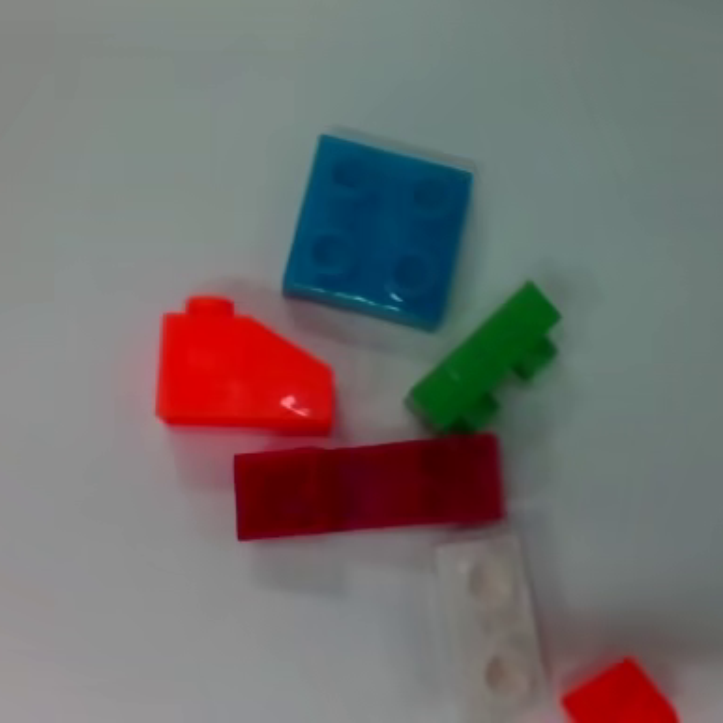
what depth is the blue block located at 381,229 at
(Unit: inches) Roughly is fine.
approximately 9 inches

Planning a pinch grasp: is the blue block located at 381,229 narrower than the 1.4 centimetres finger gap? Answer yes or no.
no

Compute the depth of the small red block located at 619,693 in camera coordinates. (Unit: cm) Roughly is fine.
approximately 20 centimetres

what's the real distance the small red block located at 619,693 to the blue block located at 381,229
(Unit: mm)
approximately 95 millimetres

